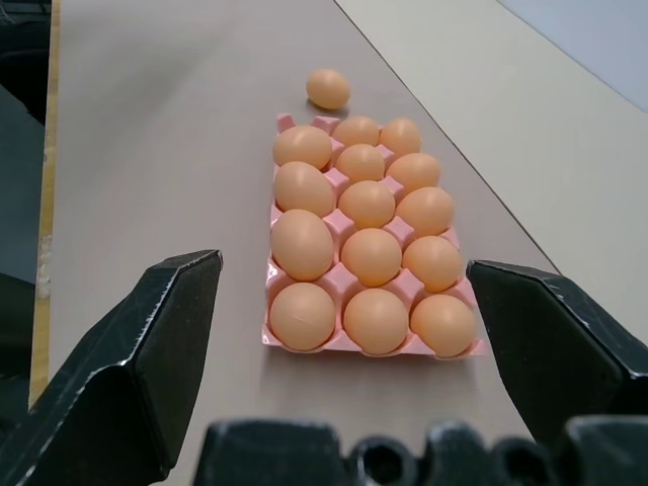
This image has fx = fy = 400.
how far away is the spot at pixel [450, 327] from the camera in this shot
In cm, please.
23.2

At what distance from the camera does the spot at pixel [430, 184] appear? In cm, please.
32.3

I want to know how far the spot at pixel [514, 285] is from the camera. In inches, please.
3.2

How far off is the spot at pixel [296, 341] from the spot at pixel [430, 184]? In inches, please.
7.0

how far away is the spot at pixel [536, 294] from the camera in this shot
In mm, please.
74

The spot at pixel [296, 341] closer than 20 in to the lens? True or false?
True

